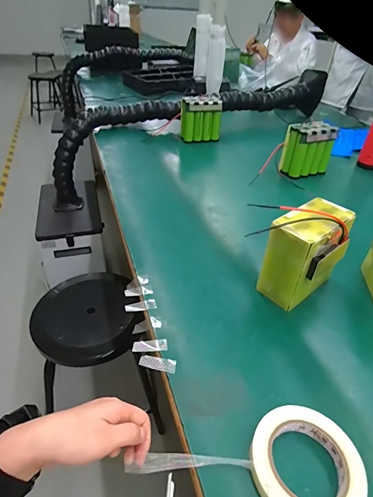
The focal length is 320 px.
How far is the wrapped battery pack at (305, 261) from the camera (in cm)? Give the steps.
Endpoints: (326, 200), (281, 308)
Actual span ~ 20.2 cm
Span in pixels = sqrt((326 - 281)**2 + (308 - 200)**2) = 117 px
Distance = focal length * actual span / span in pixels = 320 * 20.2 / 117 = 55.2 cm
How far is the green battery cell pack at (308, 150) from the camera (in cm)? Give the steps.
Endpoints: (314, 121), (298, 178)
Actual span ~ 18.3 cm
Span in pixels = sqrt((314 - 298)**2 + (178 - 121)**2) = 59 px
Distance = focal length * actual span / span in pixels = 320 * 18.3 / 59 = 99.3 cm
